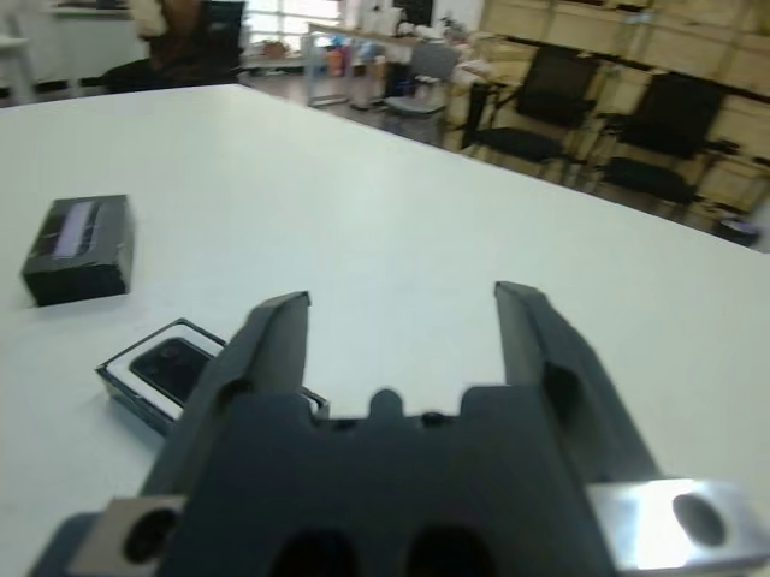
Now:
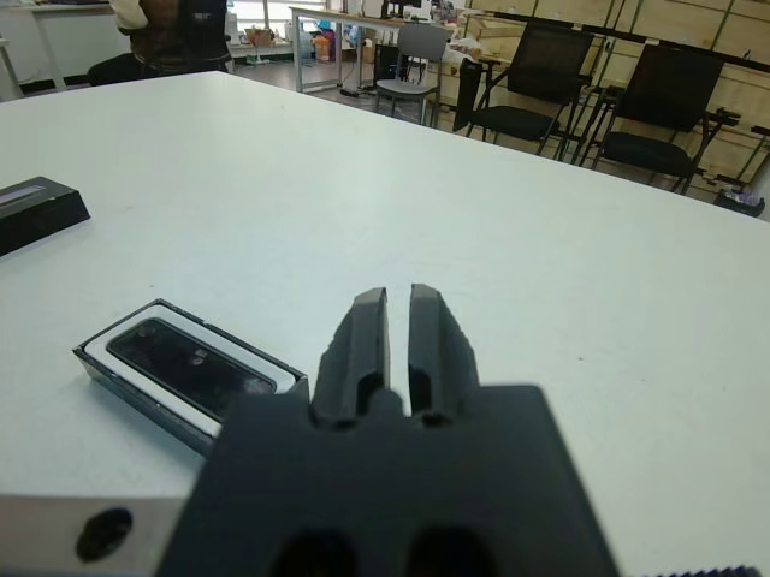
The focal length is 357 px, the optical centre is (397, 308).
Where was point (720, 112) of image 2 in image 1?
[721, 142]
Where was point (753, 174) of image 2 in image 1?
[751, 204]
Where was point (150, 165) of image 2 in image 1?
[169, 178]
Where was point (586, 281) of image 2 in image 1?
[594, 313]
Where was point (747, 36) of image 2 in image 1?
[752, 70]
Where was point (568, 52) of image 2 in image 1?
[575, 77]
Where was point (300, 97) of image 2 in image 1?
[312, 113]
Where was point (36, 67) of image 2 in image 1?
[51, 67]
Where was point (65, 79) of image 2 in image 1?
[79, 81]
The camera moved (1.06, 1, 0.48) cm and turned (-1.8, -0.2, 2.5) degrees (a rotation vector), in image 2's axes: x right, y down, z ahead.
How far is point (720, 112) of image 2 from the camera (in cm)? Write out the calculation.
In image 1: (721, 142)
Lens distortion: too large to triangulate
Estimated depth ≈ 172.1 cm
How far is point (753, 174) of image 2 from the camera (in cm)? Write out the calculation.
In image 1: (751, 204)
Lens distortion: too large to triangulate
Estimated depth ≈ 178.5 cm
